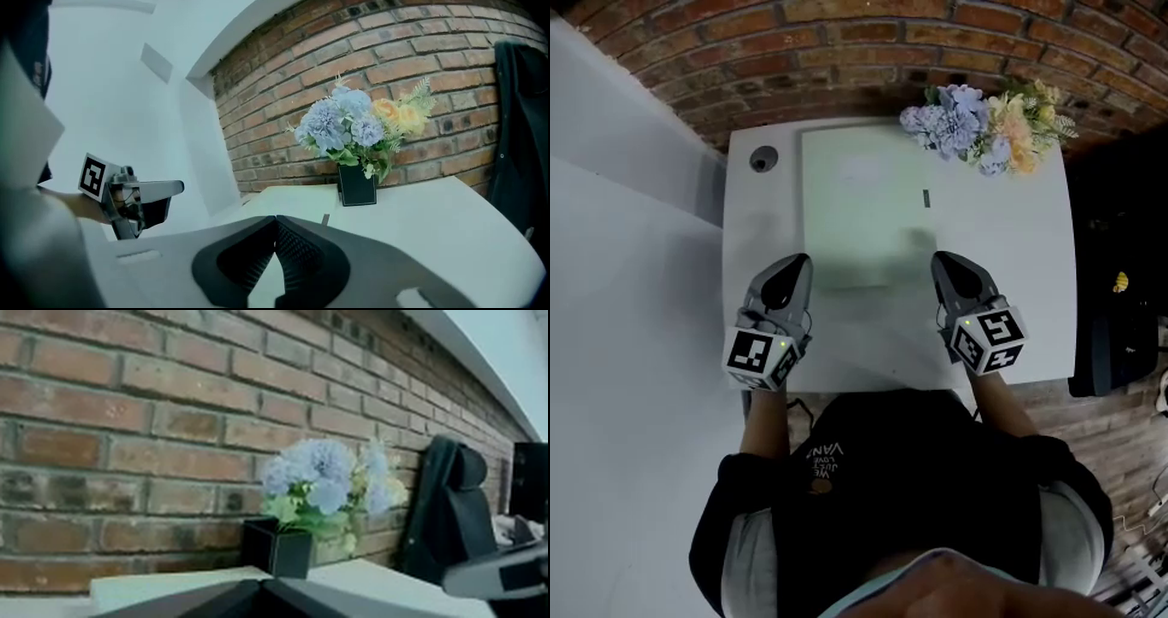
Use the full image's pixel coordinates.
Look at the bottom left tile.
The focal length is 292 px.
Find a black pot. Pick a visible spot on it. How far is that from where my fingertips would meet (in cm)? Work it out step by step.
Where the fingertips would meet: pixel (271, 562), depth ≈ 11.0 cm
Black pot: pixel (282, 548), depth ≈ 42.1 cm
Forward = object depth - fingertip depth = 42.1 - 11.0 = 31.1 cm
Right of the fingertips ≈ 3.7 cm
Down from the fingertips ≈ 13.0 cm
Distance = √(forward² + right² + down²) = √(31.1² + 3.7² + 13.0²) = 33.9 cm
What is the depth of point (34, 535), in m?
0.315
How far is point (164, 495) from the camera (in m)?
0.416
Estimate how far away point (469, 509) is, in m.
0.715
